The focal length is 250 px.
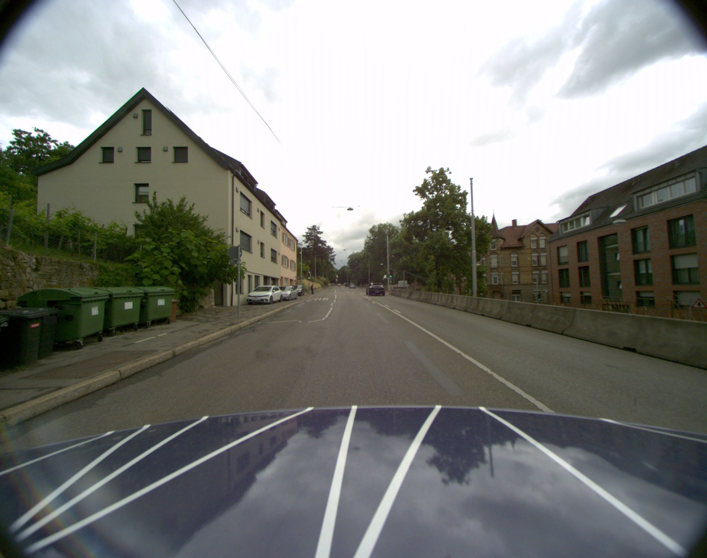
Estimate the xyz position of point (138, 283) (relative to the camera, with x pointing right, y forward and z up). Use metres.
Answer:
(-8.42, 9.65, -0.05)

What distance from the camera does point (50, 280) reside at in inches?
272

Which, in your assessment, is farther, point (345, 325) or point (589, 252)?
point (589, 252)

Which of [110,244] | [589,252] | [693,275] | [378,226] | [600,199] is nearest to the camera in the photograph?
[110,244]

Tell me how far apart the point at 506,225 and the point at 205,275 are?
53.4 meters

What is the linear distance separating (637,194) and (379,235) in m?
38.1

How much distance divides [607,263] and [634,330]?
27.8m

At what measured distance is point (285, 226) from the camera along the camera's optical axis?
35798 mm

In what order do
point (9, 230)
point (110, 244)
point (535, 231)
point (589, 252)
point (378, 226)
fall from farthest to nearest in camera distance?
point (378, 226), point (535, 231), point (589, 252), point (110, 244), point (9, 230)

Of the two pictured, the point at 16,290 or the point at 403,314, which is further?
the point at 403,314

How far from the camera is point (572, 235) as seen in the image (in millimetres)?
28265

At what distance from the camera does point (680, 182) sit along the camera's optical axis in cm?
1903

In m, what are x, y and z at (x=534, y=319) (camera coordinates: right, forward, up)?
(6.16, 8.51, -1.30)

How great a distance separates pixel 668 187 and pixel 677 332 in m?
25.4

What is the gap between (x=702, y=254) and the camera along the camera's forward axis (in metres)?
17.3

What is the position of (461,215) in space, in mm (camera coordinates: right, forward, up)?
(10025, 23323, 6181)

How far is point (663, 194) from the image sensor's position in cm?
2023

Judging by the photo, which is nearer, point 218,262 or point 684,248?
point 218,262

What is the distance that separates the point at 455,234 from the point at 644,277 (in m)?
16.3

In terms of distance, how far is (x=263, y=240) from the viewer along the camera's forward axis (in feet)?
76.0

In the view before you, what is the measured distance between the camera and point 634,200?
22.2 metres

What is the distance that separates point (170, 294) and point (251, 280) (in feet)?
36.5

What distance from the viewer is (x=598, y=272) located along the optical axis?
2525cm
